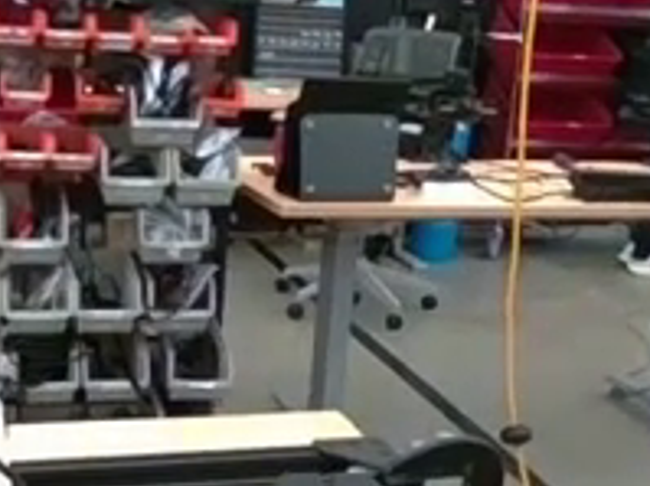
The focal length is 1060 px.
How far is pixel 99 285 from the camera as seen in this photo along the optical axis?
239.9cm

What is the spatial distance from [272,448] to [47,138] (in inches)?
63.74

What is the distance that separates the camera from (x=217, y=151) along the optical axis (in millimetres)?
2375

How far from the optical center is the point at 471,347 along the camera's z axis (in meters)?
3.937

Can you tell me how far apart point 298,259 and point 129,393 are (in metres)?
2.413

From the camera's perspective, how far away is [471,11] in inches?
207.24

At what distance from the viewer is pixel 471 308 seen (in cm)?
446.6

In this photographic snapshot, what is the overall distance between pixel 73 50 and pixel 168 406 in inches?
32.68

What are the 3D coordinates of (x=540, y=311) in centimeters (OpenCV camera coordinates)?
(88.8, 29.7, 452.6)

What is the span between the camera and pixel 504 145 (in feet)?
14.361

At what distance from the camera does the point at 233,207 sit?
2521 millimetres

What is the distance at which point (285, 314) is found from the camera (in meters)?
4.041

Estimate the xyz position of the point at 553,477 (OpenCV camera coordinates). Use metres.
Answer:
(0.625, 0.656, 2.948)

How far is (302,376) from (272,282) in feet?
3.697

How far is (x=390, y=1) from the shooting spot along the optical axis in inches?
210.83

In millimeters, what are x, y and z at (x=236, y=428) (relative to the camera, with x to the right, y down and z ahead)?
(-77, 159, 887)
